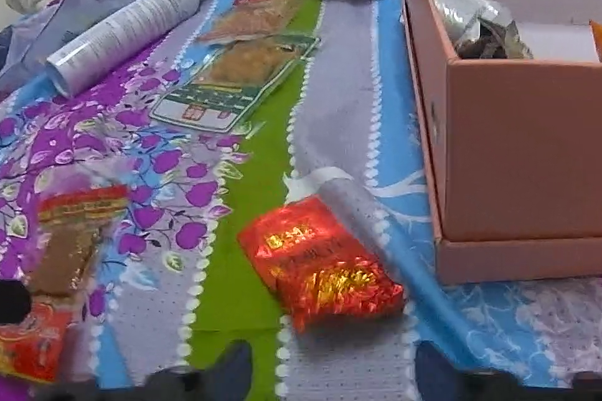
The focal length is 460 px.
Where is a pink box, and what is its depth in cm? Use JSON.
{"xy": [564, 165], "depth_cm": 16.1}
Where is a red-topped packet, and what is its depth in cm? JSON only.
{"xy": [263, 10], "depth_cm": 47.3}
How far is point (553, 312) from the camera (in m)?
0.20
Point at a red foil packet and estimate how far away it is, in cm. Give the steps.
Position in the image: (322, 274)
Endpoints: (279, 299), (359, 243)
Apparent size = sqrt((359 - 279)^2 + (299 - 243)^2) = 98 px
Real size: about 4.9 cm
Depth = focal length * real size / apparent size = 460 * 4.9 / 98 = 23.0 cm
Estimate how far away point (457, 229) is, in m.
0.20
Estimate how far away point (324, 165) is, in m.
0.29
